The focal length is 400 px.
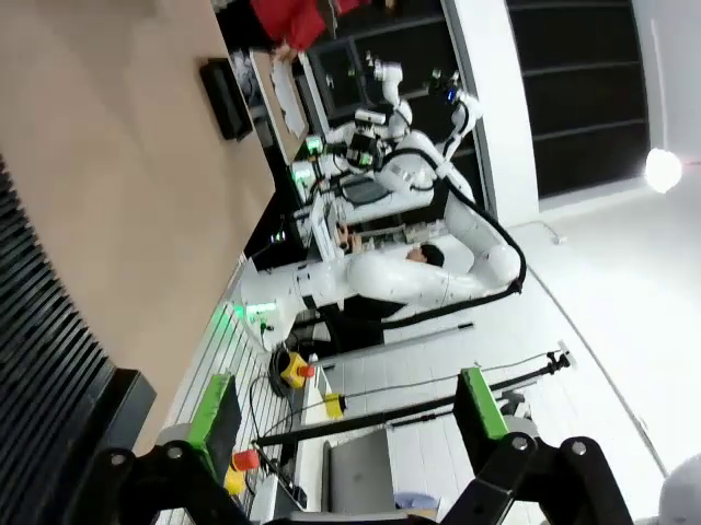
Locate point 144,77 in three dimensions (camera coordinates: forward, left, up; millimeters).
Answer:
(471, 296, 275)

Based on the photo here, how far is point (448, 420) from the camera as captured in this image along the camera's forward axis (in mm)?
2796

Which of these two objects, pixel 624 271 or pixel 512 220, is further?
pixel 512 220

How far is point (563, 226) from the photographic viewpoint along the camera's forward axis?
463.0 centimetres

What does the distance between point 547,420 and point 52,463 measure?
9.742ft

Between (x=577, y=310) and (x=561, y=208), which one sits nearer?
(x=577, y=310)

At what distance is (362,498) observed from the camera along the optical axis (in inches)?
38.66

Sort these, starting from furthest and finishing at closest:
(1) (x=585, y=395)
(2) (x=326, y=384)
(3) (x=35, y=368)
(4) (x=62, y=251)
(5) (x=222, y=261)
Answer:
(1) (x=585, y=395)
(2) (x=326, y=384)
(5) (x=222, y=261)
(4) (x=62, y=251)
(3) (x=35, y=368)

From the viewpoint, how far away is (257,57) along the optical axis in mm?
1745

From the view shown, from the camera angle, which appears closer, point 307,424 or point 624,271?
point 307,424

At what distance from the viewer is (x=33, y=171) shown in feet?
0.840

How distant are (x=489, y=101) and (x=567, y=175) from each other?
1.678 meters

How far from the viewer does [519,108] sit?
4370 mm

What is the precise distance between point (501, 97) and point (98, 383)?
503.5 cm

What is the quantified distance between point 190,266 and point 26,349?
318 millimetres

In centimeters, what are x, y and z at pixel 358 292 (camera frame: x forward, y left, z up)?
(96.1, -2.1, -5.9)

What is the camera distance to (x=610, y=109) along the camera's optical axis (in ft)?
14.398

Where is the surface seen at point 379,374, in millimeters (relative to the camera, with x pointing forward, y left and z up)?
(3624, -275, -995)

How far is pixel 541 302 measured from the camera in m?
3.629

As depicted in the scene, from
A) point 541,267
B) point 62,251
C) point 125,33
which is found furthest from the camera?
point 541,267

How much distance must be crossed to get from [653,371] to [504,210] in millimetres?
3091

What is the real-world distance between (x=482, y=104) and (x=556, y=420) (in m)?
3.631

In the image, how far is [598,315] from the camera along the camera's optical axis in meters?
3.146
